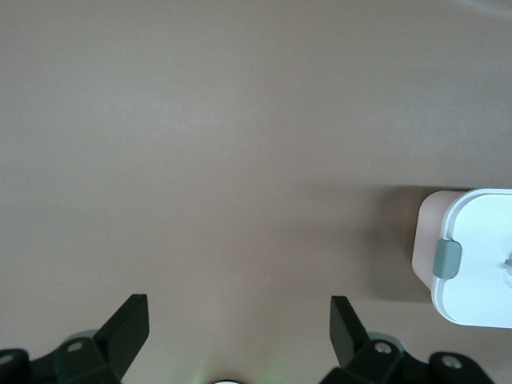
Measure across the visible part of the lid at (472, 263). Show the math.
Actual span ≈ 22.8 cm
Opposite edges: (472, 190), (472, 324)
Span in pixels = 324 − 190 = 134 px
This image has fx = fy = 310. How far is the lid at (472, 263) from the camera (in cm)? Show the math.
Distance = focal length × actual span ÷ span in pixels = 310 × 22.8 ÷ 134 = 52.7 cm
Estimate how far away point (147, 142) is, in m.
0.622
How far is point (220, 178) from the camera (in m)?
0.633
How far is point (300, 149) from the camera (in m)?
0.623
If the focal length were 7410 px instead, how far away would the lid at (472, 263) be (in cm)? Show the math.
Distance = focal length × actual span ÷ span in pixels = 7410 × 22.8 ÷ 134 = 1260.8 cm
